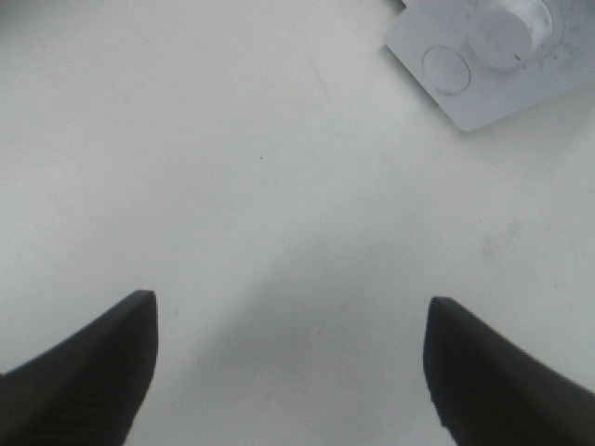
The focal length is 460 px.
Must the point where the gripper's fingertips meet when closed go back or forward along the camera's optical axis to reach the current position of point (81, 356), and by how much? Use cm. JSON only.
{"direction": "back", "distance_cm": 3.8}

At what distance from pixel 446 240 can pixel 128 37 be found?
0.835 ft

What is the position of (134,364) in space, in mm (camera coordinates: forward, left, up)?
(101, 35, -34)

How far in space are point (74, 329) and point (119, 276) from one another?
0.121 ft

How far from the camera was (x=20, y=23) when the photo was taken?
28.1cm

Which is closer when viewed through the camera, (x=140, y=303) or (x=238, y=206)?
(x=140, y=303)

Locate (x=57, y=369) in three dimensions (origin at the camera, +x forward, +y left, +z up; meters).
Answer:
(0.078, 0.040, -0.027)

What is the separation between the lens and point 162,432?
0.881 ft

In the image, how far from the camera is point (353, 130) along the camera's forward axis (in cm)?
32.9

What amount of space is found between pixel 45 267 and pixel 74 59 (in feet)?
0.41

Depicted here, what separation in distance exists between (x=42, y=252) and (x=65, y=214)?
0.080ft

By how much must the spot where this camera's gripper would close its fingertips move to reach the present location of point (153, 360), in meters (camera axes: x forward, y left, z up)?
(-0.004, 0.036, -0.008)

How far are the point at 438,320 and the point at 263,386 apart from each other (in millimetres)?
199

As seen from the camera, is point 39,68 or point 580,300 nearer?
point 39,68

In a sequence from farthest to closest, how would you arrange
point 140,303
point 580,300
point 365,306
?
point 580,300 → point 365,306 → point 140,303

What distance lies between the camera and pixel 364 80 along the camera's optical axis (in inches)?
13.31

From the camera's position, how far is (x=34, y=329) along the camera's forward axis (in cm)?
26.0

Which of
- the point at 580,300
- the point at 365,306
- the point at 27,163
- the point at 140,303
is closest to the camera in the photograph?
the point at 140,303

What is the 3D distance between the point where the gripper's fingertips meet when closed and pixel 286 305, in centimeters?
18.0

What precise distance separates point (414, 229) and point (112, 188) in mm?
202

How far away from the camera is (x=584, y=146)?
0.38 m

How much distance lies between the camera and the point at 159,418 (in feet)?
0.88

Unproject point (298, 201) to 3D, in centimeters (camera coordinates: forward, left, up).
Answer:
(31.0, -0.1, 0.3)

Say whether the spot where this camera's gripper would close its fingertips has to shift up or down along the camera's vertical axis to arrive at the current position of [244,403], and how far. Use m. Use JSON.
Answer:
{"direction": "down", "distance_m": 0.088}

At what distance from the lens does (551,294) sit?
0.35 meters

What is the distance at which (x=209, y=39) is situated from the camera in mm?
310

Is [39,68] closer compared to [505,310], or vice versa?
[39,68]
